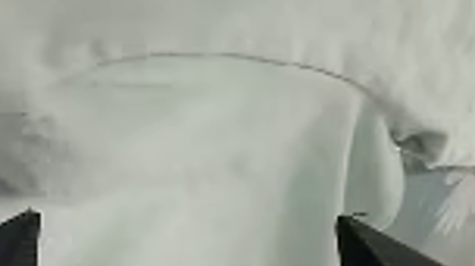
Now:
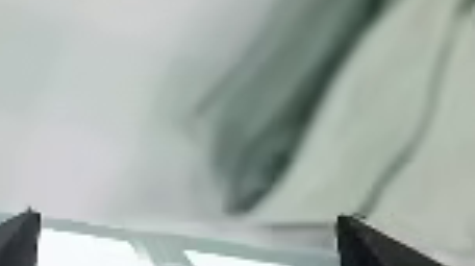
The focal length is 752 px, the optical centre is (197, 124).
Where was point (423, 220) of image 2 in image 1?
out of view
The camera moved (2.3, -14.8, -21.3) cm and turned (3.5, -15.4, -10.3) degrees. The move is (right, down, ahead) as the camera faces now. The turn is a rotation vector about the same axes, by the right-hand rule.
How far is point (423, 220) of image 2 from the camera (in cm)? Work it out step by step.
Same point in image 1: out of view, so can't triangulate
Estimated depth ≈ 40.8 cm
